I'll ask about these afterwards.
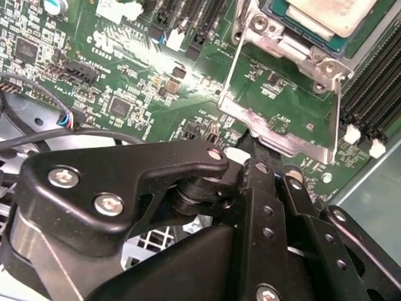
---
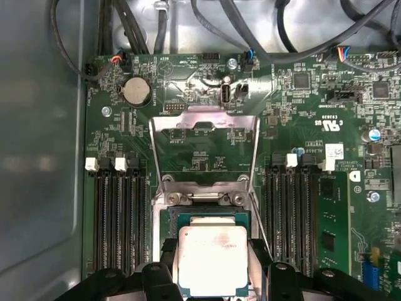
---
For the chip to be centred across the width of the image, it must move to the left.
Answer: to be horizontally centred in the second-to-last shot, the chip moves right.
